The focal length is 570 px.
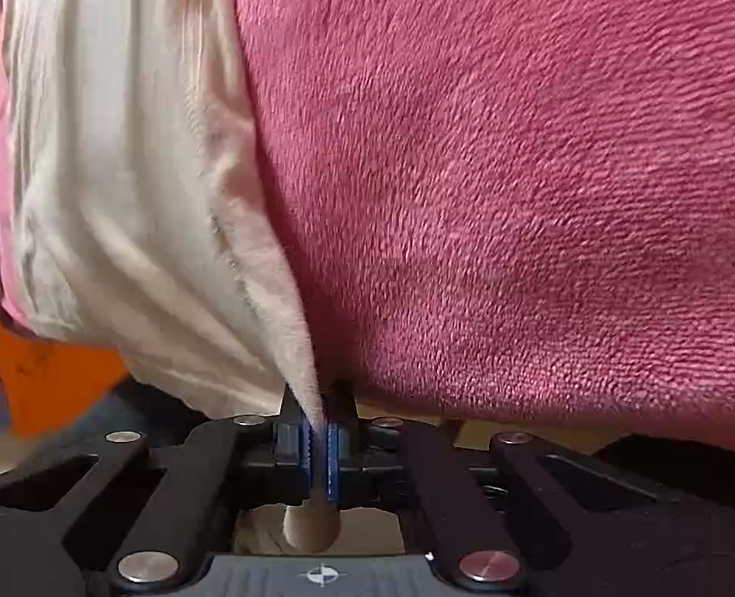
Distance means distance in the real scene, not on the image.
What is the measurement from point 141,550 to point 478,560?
0.04 m

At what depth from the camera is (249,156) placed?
0.15 metres

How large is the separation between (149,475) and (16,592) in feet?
0.12

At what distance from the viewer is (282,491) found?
0.09 m

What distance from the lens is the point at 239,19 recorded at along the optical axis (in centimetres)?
14.5

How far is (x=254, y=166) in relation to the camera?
14.8cm

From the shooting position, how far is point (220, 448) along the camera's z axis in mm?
88

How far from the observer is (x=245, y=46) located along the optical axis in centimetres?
14.5

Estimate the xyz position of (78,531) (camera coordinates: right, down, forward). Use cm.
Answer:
(-3.5, 2.9, 6.1)

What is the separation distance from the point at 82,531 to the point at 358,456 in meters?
0.05

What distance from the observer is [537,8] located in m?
0.09

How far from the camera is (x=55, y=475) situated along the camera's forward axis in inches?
2.96

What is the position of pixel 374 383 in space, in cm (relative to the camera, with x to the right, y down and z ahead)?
(0.2, 2.1, 14.2)

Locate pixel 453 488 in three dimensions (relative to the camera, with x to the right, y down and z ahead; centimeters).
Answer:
(1.2, 2.6, 7.7)

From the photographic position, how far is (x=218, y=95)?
145mm
